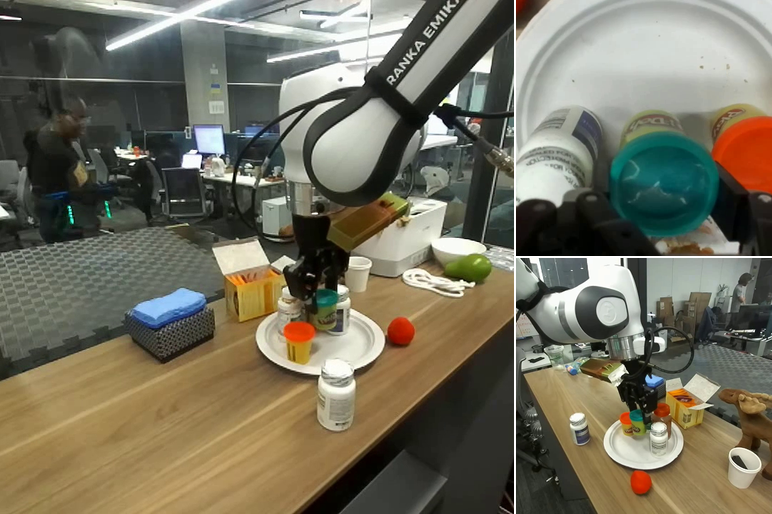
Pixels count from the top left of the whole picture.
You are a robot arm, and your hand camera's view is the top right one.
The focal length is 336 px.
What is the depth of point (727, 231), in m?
0.138
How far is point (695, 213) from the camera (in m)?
0.154
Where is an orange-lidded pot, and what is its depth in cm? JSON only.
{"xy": [763, 157], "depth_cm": 18.4}
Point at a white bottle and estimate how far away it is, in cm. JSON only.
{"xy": [559, 150], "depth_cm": 17.8}
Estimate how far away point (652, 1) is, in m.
0.200
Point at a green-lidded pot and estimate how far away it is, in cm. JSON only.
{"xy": [667, 173], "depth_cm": 15.8}
